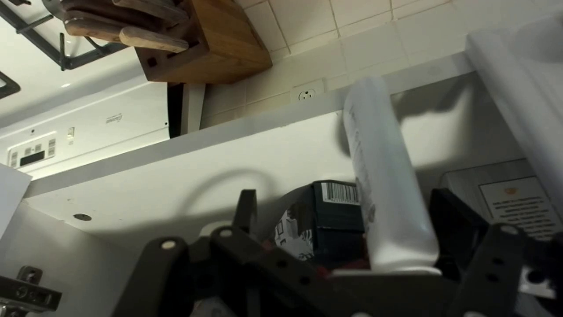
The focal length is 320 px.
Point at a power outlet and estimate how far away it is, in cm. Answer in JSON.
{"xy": [308, 89], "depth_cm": 65.4}
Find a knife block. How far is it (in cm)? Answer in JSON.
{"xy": [225, 56], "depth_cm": 50.4}
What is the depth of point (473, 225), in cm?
12.5
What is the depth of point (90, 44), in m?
0.715
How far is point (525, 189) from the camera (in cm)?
23.9
